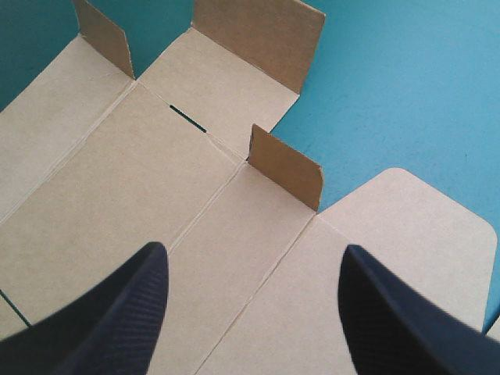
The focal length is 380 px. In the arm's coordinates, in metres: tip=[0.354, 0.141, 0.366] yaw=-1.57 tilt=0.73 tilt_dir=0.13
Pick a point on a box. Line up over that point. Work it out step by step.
Box: at (118, 180)
Going straight down, the gripper lands at: (278, 303)
Error right in the image ≈ -0.183 m
Error up in the image ≈ 0.130 m
Image right, in the arm's axes = (cos(yaw), sin(yaw)) = (cos(-1.57), sin(-1.57)) = (0.001, -1.000)
Image up, in the arm's axes = (-sin(yaw), cos(yaw)) = (1.000, 0.001)
Move = error right × image right + error up × image up = -0.183 × (0.001, -1.000) + 0.130 × (1.000, 0.001) = (0.130, 0.183) m
Goal = tip + move = (0.354, 0.141) + (0.130, 0.183) = (0.484, 0.324) m
Length of the move = √(0.130² + 0.183²) = 0.224 m
Lined up before the move (within 0.02 m)? 0.224 ≥ 0.02, so no
